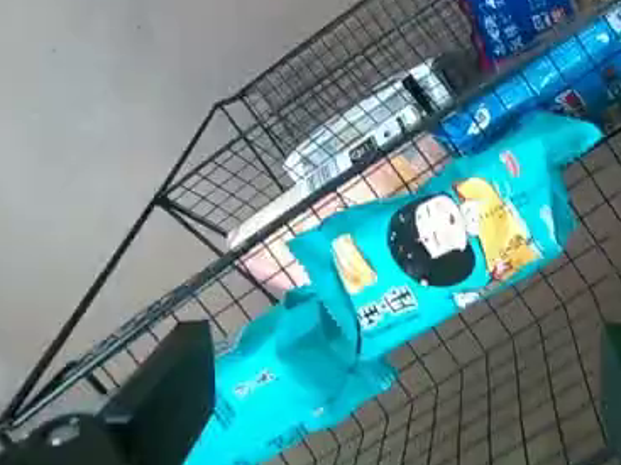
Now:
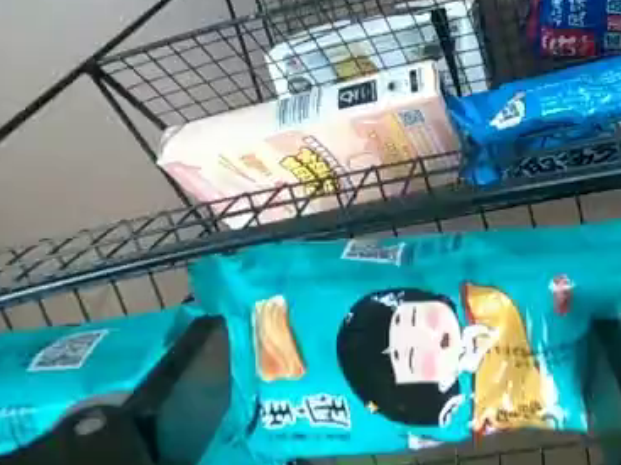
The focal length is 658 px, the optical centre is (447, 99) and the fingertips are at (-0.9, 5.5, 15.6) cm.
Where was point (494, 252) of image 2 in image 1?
[466, 157]
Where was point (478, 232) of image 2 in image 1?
[455, 155]
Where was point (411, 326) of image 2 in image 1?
[428, 217]
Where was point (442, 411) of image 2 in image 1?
[468, 269]
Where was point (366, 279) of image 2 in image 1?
[394, 202]
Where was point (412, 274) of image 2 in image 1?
[420, 189]
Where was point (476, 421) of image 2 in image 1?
[489, 266]
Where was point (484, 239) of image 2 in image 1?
[459, 159]
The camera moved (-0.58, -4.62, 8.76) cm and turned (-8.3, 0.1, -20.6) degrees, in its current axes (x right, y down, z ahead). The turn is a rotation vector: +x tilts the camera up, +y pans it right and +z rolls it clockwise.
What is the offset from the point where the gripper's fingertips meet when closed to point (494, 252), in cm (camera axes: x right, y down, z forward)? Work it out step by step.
In image 1: (466, 157)
Lens distortion: small
Corrected for the turn = (466, 157) rotated by (8.3, -0.1, 20.6) degrees = (460, 66)
Disparity in y = 66 - 252 = -186 px
Pixels from centre = 66 - 99 = -33 px
Depth = (focal length * move down - pixels from centre * move ahead) / disparity = (658 * (-4.62) - (-33) * 8.76) / (-186) = (-3039.96 - (-289.08)) / (-186) = -2750.88 / (-186) = 14.8 cm
Right of the camera = (x - centre x) * depth / focal length = (494 - 447) * 14.8 / 658 = 1.1 cm
Down from the camera = (y - centre y) * depth / focal length = (252 - 99) * 14.8 / 658 = 3.4 cm
Offset = (right, down, depth) - fingertips = (1.1, 3.4, 14.8) - (-0.9, 5.5, 15.6) = (2.0, -2.1, -0.8) cm
If I closed now, would that point be between the fingertips? no
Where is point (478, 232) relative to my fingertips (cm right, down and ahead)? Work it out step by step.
In image 1: (455, 155)
Lens distortion: small
Corrected for the turn = (455, 155) rotated by (8.3, -0.1, 20.6) degrees = (451, 61)
Disparity in y = 61 - 232 = -171 px
Pixels from centre = 61 - 99 = -38 px
Depth = (focal length * move down - pixels from centre * move ahead) / disparity = (658 * (-4.62) - (-38) * 8.76) / (-171) = (-3039.96 - (-332.88)) / (-171) = -2707.08 / (-171) = 15.8 cm
Right of the camera = (x - centre x) * depth / focal length = (478 - 447) * 15.8 / 658 = 0.7 cm
Down from the camera = (y - centre y) * depth / focal length = (232 - 99) * 15.8 / 658 = 3.2 cm
Offset = (right, down, depth) - fingertips = (0.7, 3.2, 15.8) - (-0.9, 5.5, 15.6) = (1.6, -2.3, 0.2) cm
If I closed now, would that point be between the fingertips? no
